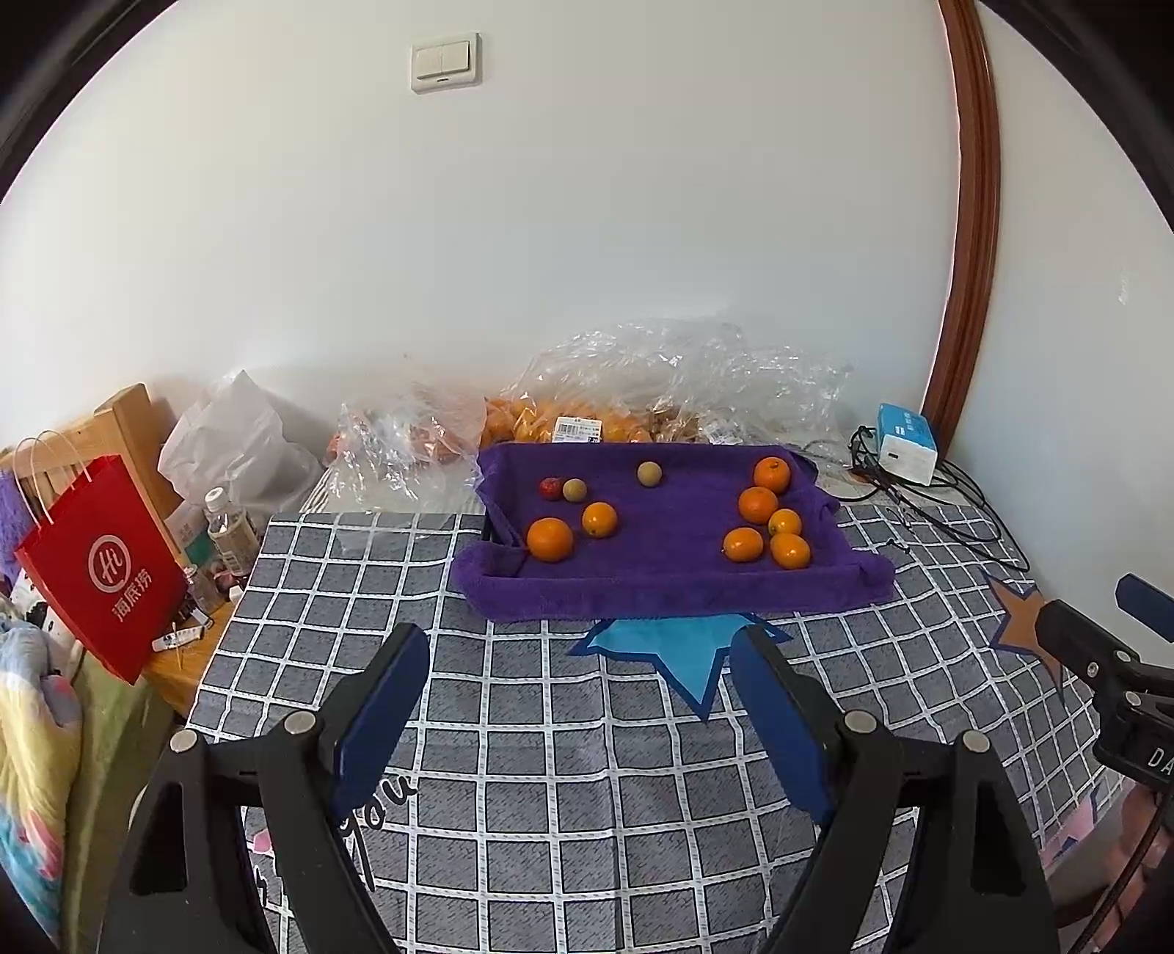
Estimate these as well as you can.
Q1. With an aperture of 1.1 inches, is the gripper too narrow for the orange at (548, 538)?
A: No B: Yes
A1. B

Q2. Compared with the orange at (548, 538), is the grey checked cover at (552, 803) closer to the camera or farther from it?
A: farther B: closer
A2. B

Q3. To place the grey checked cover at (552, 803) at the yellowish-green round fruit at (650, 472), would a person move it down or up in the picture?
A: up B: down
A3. A

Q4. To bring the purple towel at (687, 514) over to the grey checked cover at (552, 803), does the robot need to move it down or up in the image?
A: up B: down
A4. B

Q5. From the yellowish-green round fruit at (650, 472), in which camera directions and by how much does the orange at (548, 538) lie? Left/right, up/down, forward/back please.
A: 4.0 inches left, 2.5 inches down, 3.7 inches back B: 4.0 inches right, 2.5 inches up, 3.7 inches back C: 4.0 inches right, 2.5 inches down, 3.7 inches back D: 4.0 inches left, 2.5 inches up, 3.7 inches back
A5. A

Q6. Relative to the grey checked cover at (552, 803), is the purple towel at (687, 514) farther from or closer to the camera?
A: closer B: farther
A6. B

